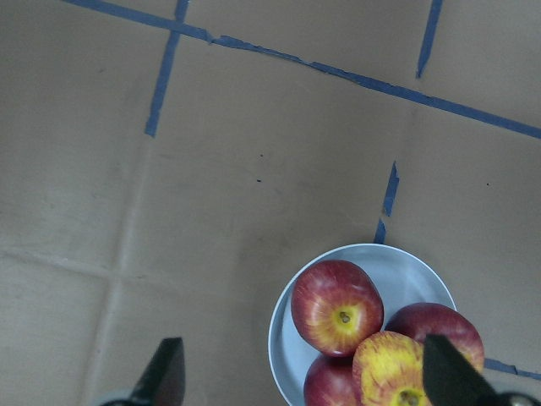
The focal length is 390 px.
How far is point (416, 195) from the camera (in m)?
0.381
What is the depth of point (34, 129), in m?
0.353
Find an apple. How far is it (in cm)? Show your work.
Position in the image: (336, 304)
Edge pixels: (302, 336), (368, 276)
Apparent size = sqrt((368 - 302)^2 + (336 - 276)^2) = 89 px
Real size: about 7.1 cm
Depth = focal length * real size / apparent size = 390 * 7.1 / 89 = 31.1 cm
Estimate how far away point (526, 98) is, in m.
0.388
